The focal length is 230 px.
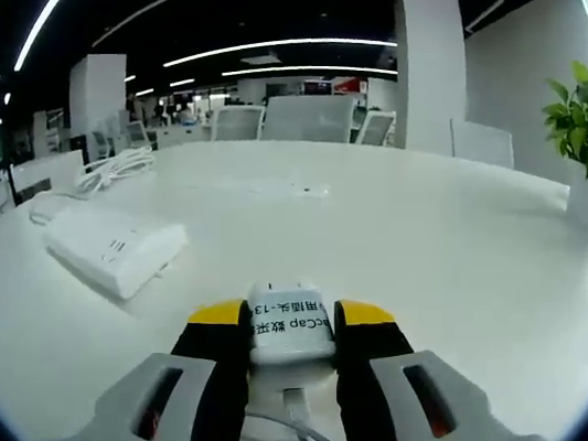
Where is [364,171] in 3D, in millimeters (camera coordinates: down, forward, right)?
(-106, 489, 156)

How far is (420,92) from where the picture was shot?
1.96 meters

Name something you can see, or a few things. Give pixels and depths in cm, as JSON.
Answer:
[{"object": "power strip", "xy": [115, 248], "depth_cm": 15.7}, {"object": "white charger", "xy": [291, 323], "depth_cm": 9.3}]

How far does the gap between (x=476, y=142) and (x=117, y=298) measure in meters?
1.35

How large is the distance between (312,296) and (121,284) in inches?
5.87

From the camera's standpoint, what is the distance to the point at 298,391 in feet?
0.31

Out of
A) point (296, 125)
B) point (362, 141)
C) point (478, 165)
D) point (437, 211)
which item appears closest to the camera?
point (437, 211)

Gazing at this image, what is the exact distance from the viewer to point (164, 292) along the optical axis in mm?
163

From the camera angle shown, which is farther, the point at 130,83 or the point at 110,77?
the point at 130,83

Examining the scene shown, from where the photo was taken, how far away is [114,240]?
0.16 metres

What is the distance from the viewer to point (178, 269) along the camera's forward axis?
191 mm

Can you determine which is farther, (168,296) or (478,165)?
(478,165)

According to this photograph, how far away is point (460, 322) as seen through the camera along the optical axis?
133 millimetres

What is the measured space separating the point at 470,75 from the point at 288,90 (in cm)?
345.3

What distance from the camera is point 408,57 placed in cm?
183.8

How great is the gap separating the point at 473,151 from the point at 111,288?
1.33 meters

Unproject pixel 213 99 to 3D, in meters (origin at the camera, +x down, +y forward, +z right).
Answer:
(-2.623, 4.394, -1.780)

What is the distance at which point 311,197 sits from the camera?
35.8 centimetres
